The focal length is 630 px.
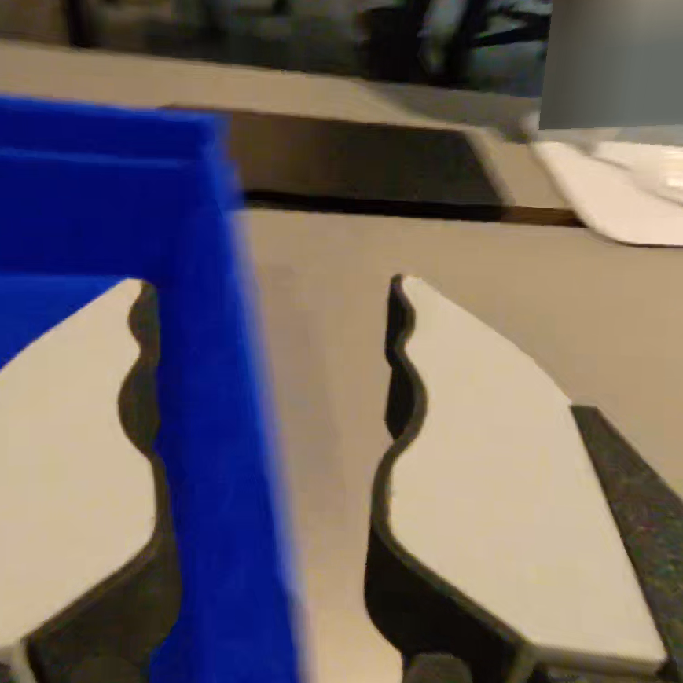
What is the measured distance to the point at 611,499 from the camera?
0.273 feet

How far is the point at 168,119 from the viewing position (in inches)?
11.08

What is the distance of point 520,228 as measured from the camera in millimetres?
473

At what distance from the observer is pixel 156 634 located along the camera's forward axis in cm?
7.3

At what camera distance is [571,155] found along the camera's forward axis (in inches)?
21.55

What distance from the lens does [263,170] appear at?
440 mm

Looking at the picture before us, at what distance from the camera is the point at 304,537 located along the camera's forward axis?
0.284m
